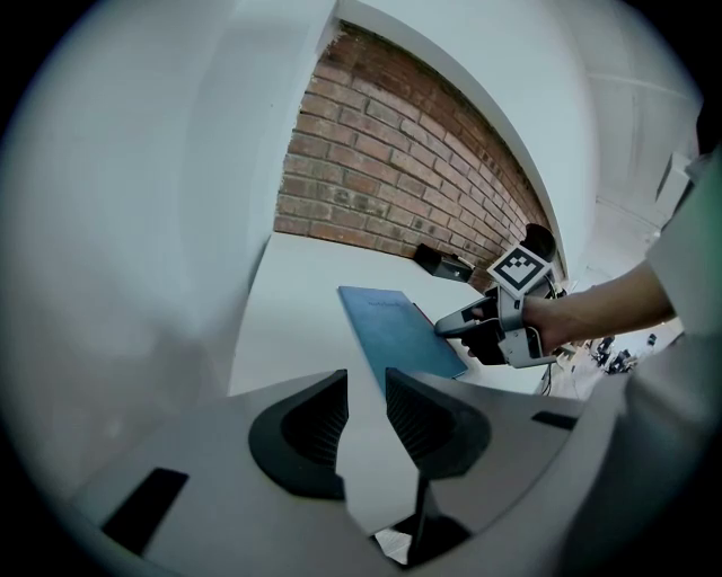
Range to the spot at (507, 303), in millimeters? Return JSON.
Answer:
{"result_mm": 177}
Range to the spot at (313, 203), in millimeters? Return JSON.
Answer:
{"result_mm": 474}
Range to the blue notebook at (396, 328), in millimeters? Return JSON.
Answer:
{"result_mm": 263}
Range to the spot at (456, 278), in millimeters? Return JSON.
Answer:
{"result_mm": 675}
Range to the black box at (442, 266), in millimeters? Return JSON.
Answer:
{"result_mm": 605}
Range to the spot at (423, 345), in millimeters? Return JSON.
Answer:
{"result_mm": 249}
